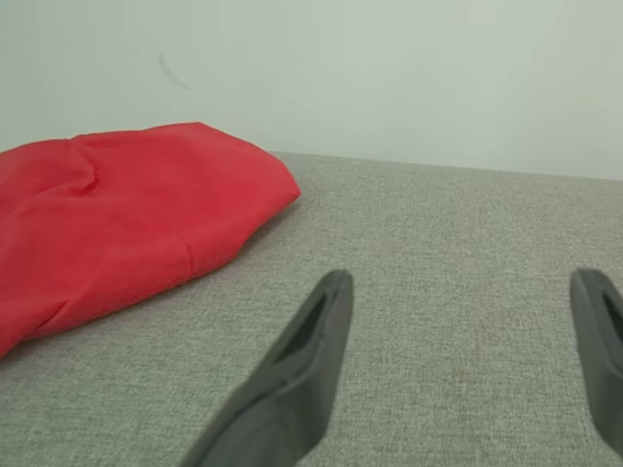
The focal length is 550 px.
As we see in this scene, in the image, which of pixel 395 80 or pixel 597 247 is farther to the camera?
pixel 395 80

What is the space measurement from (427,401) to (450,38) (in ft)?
1.37

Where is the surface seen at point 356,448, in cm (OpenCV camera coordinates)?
(1.6, 7.7, 19.9)

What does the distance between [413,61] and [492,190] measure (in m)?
0.22

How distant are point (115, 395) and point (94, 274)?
5.6 cm

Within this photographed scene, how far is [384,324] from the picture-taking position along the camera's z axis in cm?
24.9

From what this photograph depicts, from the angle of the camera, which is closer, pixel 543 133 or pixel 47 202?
pixel 47 202

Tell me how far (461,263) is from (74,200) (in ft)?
0.67

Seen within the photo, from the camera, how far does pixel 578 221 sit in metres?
0.32

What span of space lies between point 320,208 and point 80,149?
5.49 inches

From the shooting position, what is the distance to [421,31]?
0.53 metres

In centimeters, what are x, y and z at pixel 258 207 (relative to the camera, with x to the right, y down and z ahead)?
(-2.7, -1.5, 31.4)

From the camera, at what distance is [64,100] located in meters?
0.65

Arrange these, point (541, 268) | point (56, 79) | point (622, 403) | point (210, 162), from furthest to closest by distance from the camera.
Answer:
point (56, 79)
point (210, 162)
point (541, 268)
point (622, 403)

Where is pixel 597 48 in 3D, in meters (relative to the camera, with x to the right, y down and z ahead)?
(0.280, -0.186, 0.495)

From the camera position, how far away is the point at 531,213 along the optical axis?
33.6 cm

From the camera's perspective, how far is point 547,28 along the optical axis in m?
0.50

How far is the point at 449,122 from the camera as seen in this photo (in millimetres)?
563

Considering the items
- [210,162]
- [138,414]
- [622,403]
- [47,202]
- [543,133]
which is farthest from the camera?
[543,133]

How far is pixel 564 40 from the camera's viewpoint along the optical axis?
1.642ft

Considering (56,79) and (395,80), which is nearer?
(395,80)

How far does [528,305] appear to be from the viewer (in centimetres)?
25.1

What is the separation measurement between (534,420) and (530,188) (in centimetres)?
22.2
